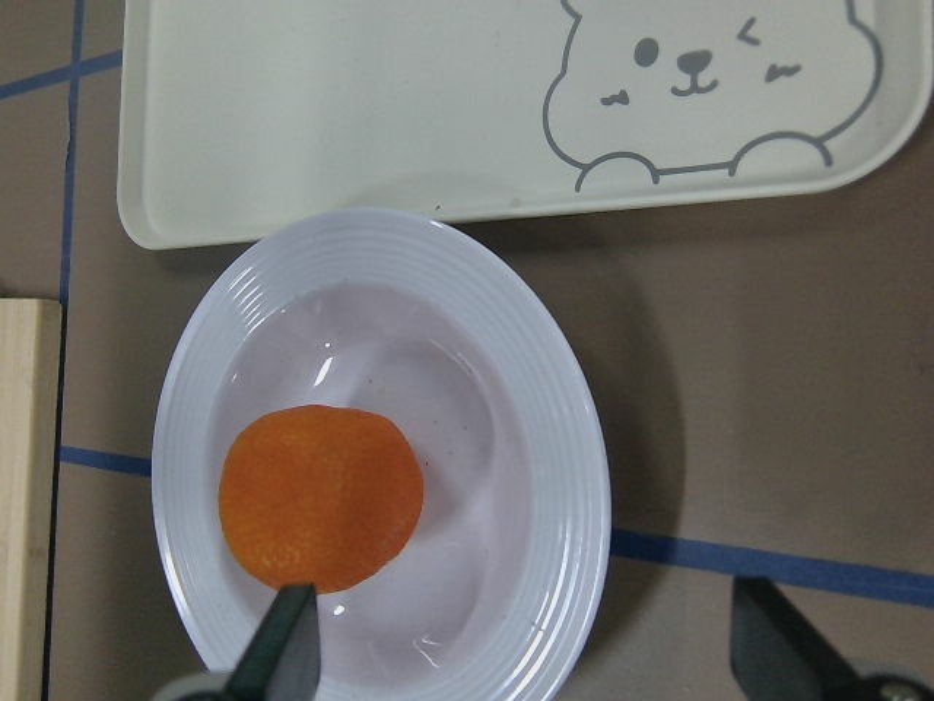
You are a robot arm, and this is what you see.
Operator: What distance separates the orange from the camera (cm)? Round it. Answer in JSON.
Robot: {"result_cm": 23}
Operator: The round plate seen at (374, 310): offset from the fingertips, in the hand frame (cm)? Round it. Answer in JSON. Count right and down and forward as positive.
Robot: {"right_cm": -5, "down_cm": -6, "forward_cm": 13}
Operator: How far must the arm move sideways so the gripper is aligned with the orange (cm)? Round it. Answer in JSON. Count right as positive.
Robot: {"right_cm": -6}
